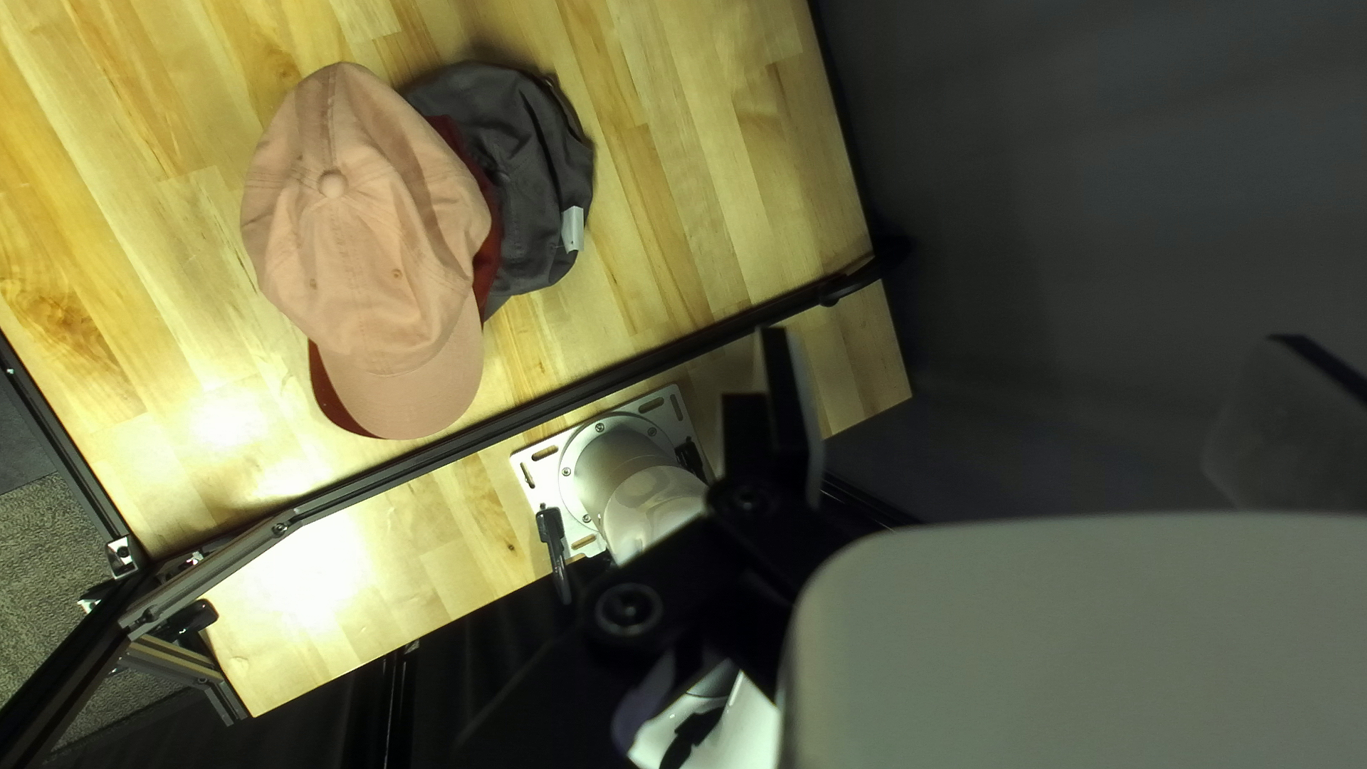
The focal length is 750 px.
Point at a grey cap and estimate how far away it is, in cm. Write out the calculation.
Position in the image: (505, 105)
Opposite edges: (475, 62), (557, 281)
Size in pixels = sqrt((557 - 475)**2 + (281 - 62)**2) = 234 px
Actual size ~ 18.7 cm
Depth = focal length * actual size / size in pixels = 750 * 18.7 / 234 = 59.9 cm
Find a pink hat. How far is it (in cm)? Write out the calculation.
Position in the image: (363, 201)
Opposite edges: (287, 315), (475, 181)
Size in pixels = sqrt((475 - 287)**2 + (315 - 181)**2) = 231 px
Actual size ~ 16.6 cm
Depth = focal length * actual size / size in pixels = 750 * 16.6 / 231 = 53.9 cm
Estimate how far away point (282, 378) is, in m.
0.649
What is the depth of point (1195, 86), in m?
0.454
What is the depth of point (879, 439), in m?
0.969
